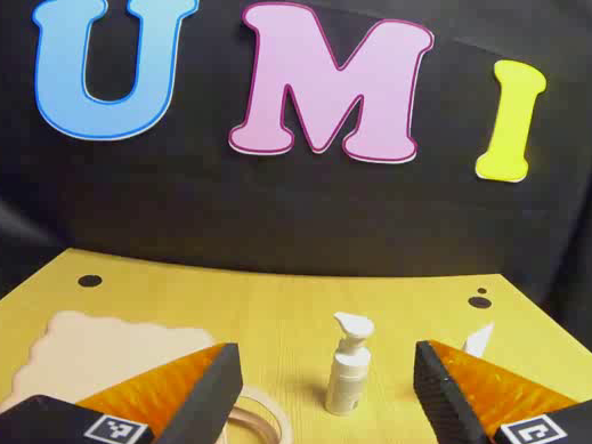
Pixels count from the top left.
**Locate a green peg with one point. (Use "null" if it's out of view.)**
null

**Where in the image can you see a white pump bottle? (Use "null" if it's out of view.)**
(348, 373)

